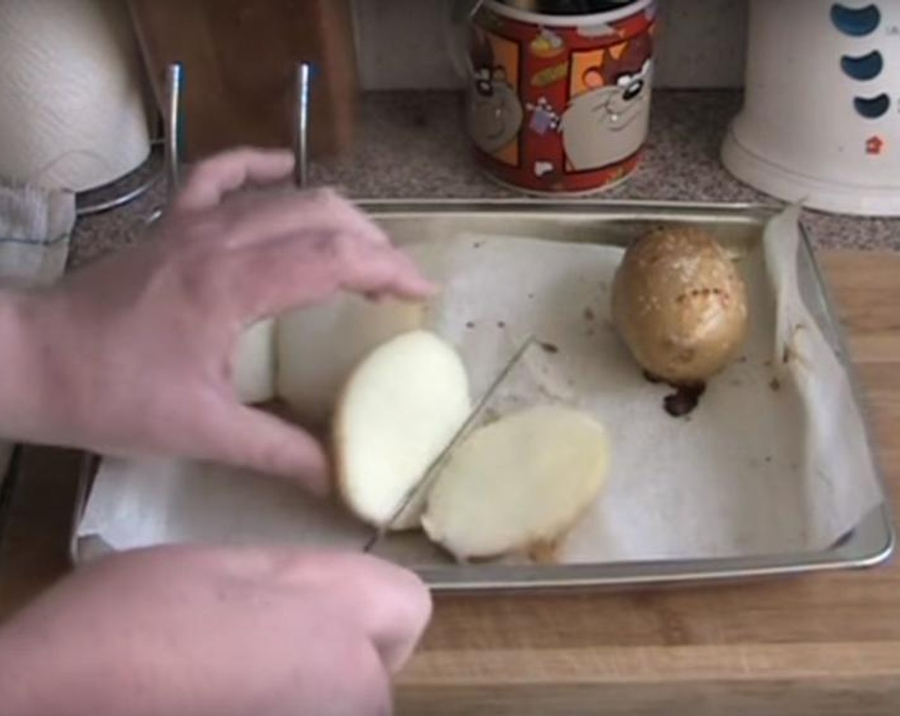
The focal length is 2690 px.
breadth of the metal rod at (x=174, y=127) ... 0.6 cm
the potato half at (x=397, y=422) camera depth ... 108.3 cm
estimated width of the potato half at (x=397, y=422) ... 4.7 cm
